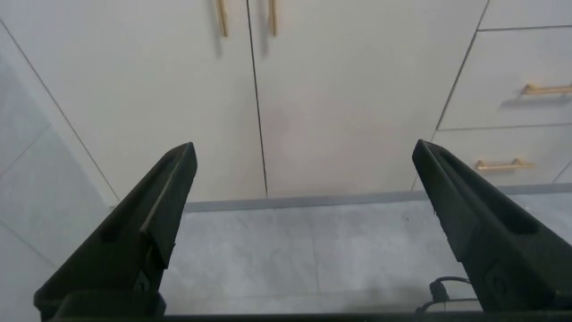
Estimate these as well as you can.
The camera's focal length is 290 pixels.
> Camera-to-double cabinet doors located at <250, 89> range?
approx. 0.555 metres
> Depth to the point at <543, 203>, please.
approx. 0.921 metres
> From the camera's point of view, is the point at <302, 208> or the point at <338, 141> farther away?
the point at <302, 208>
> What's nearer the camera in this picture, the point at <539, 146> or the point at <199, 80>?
the point at <199, 80>
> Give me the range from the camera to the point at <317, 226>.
approx. 0.834 metres
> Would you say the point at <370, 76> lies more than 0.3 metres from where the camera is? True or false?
true
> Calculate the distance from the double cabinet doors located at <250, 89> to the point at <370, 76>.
approx. 0.231 metres
